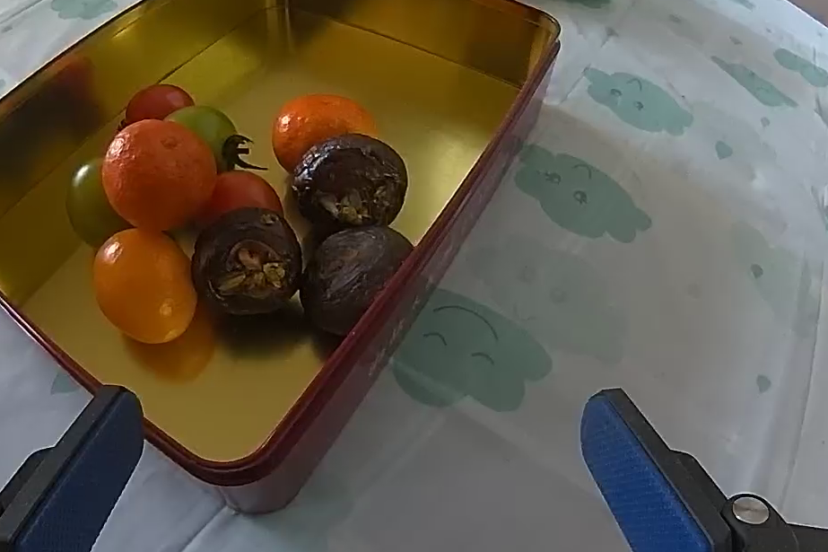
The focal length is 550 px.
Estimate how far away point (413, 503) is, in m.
0.152
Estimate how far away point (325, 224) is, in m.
0.190
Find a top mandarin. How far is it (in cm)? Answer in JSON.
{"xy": [159, 174], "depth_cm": 16.1}
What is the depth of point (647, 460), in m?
0.079
